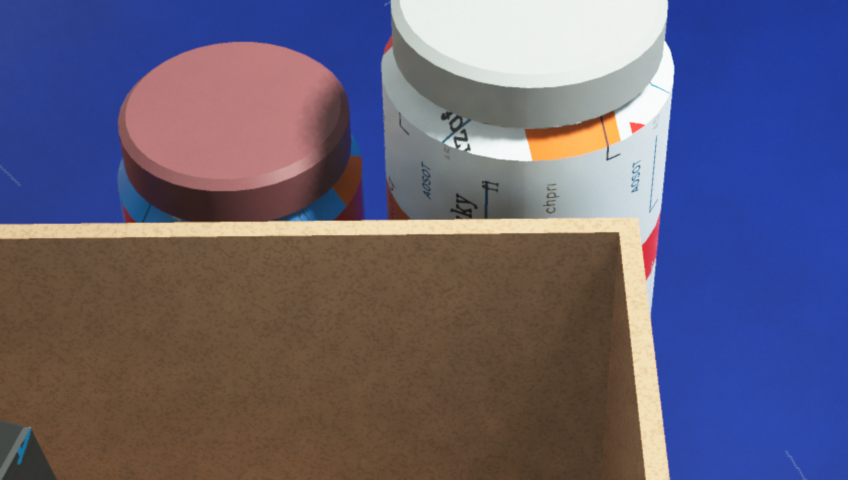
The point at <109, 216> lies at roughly 583 millimeters from the camera.
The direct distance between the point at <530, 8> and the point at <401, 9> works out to 28 millimeters.
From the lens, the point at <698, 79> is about 627 millimeters away.
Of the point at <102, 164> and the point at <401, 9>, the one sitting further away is the point at <102, 164>.
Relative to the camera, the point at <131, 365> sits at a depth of 428 millimeters.
